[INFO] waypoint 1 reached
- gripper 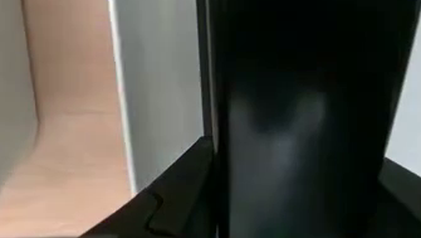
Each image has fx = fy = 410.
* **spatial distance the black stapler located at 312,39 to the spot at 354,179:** 3 cm
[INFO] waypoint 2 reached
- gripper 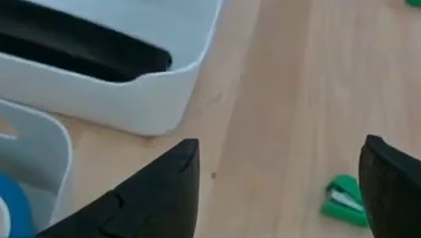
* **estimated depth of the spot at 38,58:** 25 cm
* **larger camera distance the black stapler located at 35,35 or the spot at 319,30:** the spot at 319,30
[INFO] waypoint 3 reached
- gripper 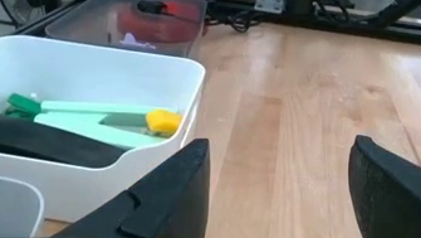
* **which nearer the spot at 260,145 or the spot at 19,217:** the spot at 19,217
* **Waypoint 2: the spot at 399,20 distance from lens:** 39 cm
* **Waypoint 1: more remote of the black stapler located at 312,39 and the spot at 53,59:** the spot at 53,59
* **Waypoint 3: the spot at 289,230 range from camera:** 31 cm
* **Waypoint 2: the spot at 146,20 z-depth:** 34 cm
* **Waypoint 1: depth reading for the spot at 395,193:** 7 cm
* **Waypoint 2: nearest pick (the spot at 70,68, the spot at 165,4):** the spot at 70,68
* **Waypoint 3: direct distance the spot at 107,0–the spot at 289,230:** 39 cm
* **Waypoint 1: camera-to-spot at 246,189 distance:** 8 cm
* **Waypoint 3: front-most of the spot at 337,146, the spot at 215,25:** the spot at 337,146
